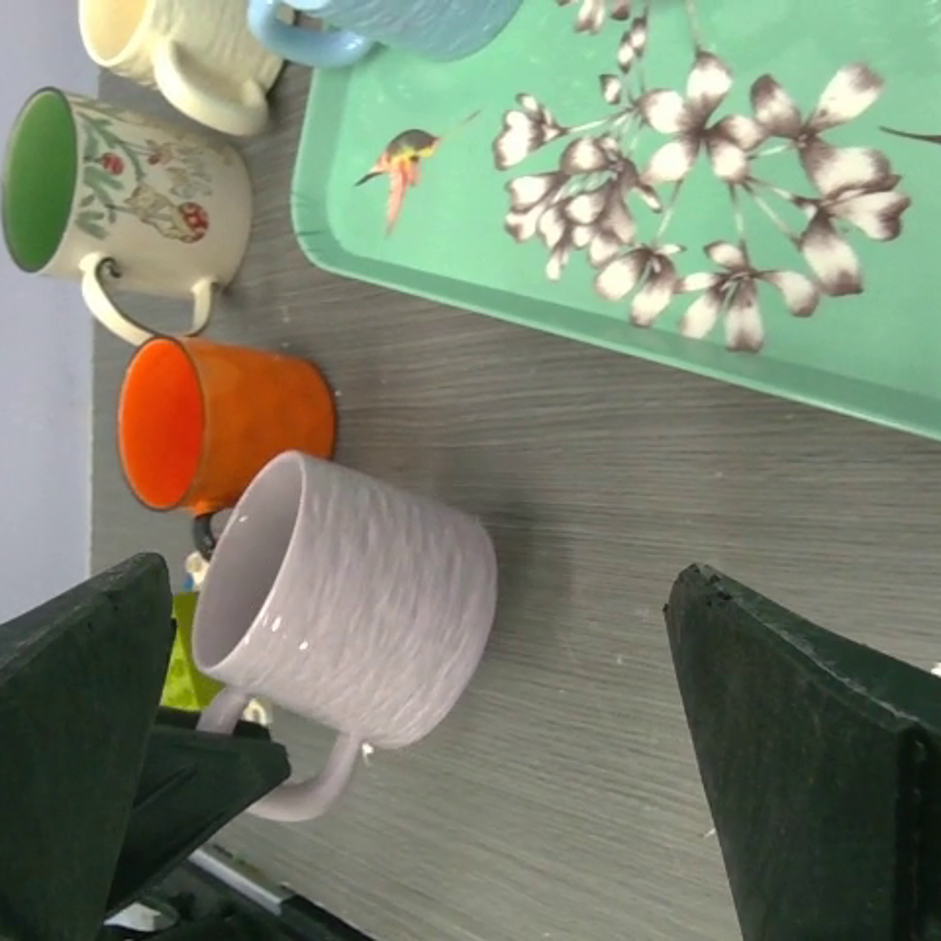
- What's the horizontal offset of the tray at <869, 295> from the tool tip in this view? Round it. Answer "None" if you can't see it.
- Probably 15 centimeters to the right.
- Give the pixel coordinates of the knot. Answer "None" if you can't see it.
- None
